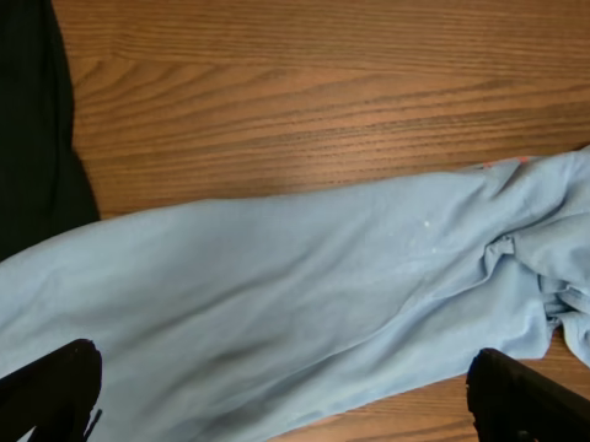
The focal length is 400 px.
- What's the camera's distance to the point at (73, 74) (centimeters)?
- 31.6 cm
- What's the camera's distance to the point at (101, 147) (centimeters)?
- 31.8 cm
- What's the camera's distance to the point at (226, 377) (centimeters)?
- 32.4 cm
